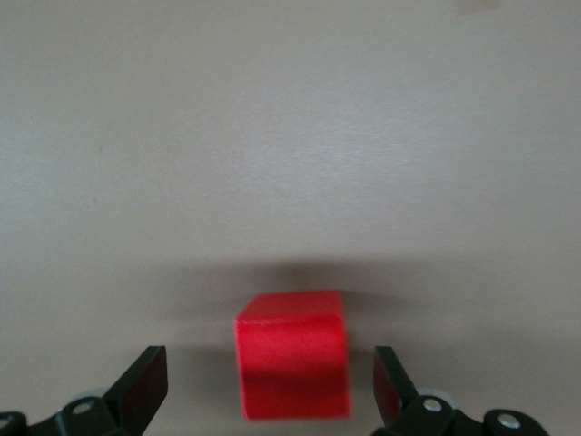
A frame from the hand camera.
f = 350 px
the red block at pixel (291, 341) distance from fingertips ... 0.9 inches
